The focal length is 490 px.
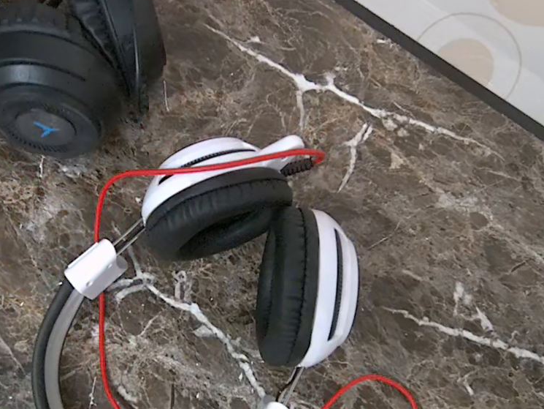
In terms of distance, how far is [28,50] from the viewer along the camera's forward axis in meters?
0.298

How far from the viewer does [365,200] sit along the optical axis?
1.399 feet

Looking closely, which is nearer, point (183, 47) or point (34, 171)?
point (34, 171)

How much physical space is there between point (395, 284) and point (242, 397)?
0.151m

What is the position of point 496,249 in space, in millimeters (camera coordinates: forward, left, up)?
(437, -190, -39)

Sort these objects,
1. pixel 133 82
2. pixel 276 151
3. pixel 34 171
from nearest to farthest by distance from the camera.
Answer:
pixel 276 151, pixel 133 82, pixel 34 171

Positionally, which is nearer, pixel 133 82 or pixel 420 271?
pixel 133 82

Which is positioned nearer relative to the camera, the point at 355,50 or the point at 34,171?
the point at 34,171

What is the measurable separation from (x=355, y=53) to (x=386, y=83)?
0.038m

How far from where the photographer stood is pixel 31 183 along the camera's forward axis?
1.198 ft

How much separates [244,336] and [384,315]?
113 mm

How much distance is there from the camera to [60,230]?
35.6cm

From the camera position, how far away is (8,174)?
1.193 feet

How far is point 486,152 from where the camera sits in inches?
18.66

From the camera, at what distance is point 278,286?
0.286 m

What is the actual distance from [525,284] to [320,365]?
0.194m

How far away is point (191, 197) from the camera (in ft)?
0.948

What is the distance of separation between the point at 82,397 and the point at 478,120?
0.410 m

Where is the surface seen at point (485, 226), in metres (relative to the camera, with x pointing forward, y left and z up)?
(0.444, -0.182, -0.021)

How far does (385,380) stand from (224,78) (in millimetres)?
268

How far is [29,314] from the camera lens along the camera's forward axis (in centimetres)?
32.8

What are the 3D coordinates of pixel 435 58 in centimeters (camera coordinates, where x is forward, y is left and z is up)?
(51.6, -15.6, 12.9)

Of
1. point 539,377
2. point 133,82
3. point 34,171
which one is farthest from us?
point 539,377
